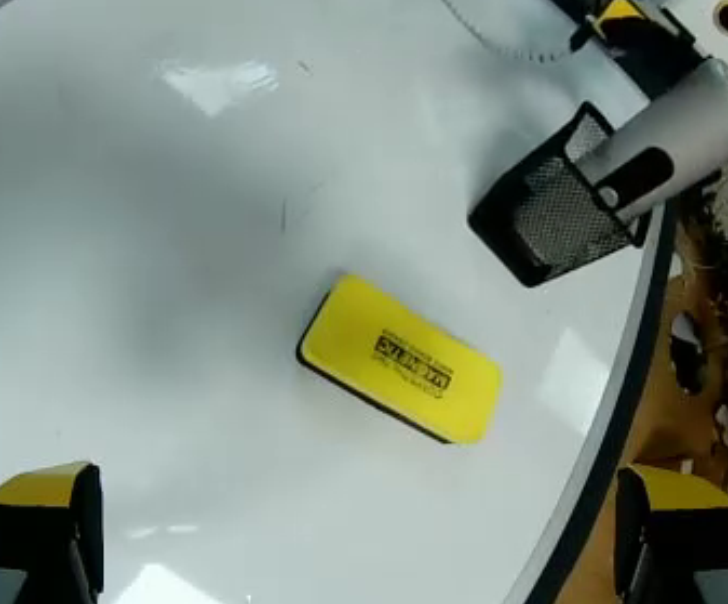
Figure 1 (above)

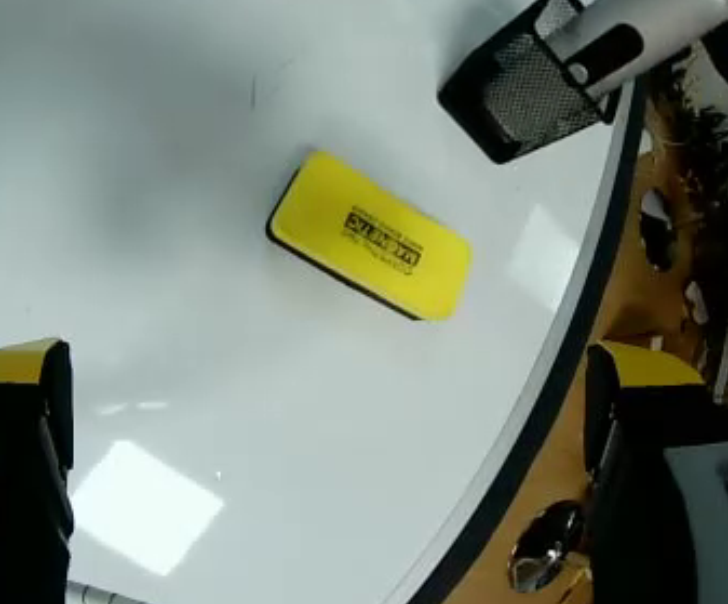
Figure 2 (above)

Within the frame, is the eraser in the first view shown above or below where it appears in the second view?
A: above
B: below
B: below
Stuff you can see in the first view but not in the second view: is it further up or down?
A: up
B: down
A: up
